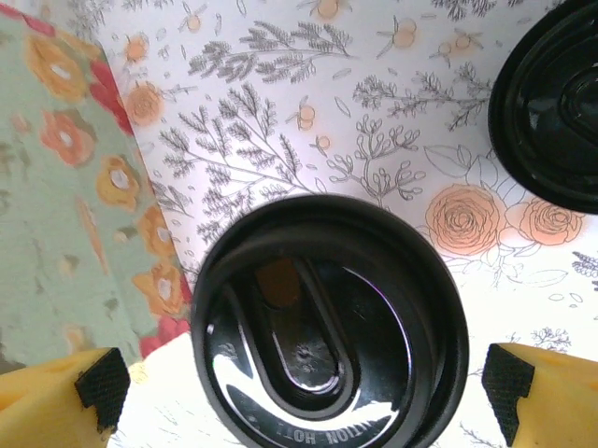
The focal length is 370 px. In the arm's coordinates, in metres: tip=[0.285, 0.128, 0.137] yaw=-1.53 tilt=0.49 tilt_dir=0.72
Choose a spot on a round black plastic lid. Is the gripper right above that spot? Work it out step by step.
Round black plastic lid: at (326, 322)
Going straight down, the gripper lands at: (320, 343)
Gap right in the picture ≈ 0.002 m
Gap up in the picture ≈ 0.007 m
Picture right, in the arm's axes = (cos(yaw), sin(yaw)) = (cos(-1.53), sin(-1.53)) = (0.041, -0.999)
Picture up, in the arm's axes = (-sin(yaw), cos(yaw)) = (0.999, 0.041)
Move = gap right × picture right + gap up × picture up = 0.002 × (0.041, -0.999) + 0.007 × (0.999, 0.041) = (0.007, -0.002) m
Goal = tip + move = (0.285, 0.128) + (0.007, -0.002) = (0.292, 0.126) m
Length of the move = √(0.007² + (-0.002)²) = 0.007 m
Lined up (within 0.02 m)? 0.007 < 0.02, so yes
